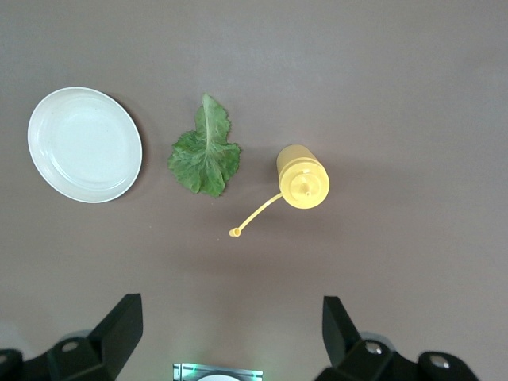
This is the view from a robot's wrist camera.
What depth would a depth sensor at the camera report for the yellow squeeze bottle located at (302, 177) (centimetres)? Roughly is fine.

37 cm

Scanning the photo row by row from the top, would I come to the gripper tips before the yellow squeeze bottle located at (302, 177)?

no

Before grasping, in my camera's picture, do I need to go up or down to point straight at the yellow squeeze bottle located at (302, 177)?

up

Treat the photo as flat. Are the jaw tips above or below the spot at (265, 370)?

above

